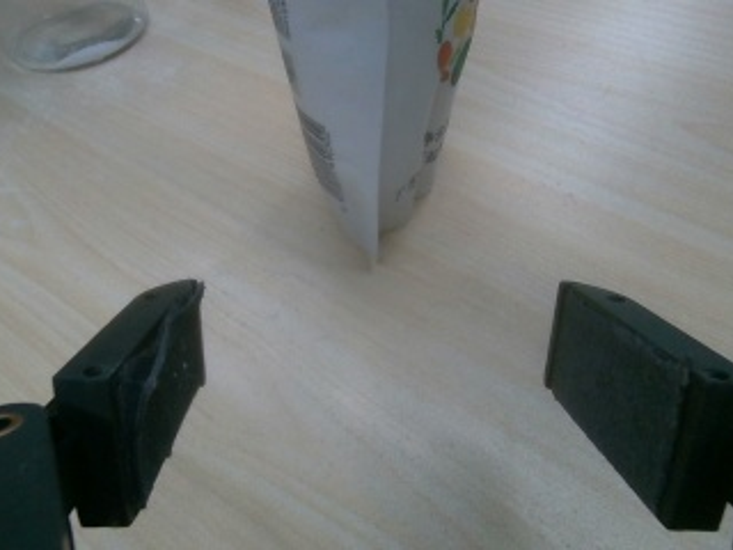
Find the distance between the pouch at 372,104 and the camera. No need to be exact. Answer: 13 cm.
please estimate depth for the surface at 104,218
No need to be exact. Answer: 18 cm.
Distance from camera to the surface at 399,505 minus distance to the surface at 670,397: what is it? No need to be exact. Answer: 5 cm.
